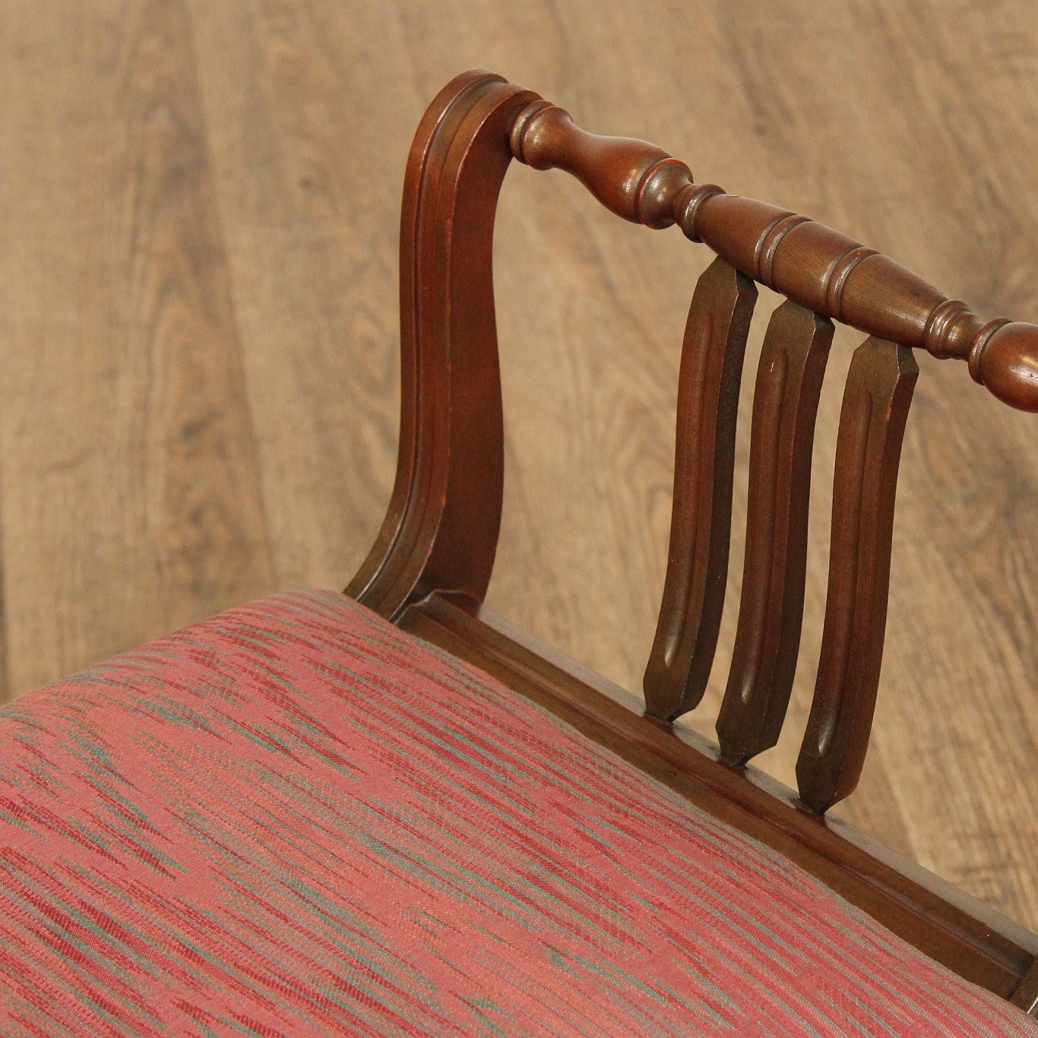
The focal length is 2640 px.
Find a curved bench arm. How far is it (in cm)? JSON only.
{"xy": [447, 356], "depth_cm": 122.4}
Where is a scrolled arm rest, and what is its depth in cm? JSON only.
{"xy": [834, 276], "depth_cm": 108.0}
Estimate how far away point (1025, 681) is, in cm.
175.4
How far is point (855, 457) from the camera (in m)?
1.087
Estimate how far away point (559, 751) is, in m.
1.154
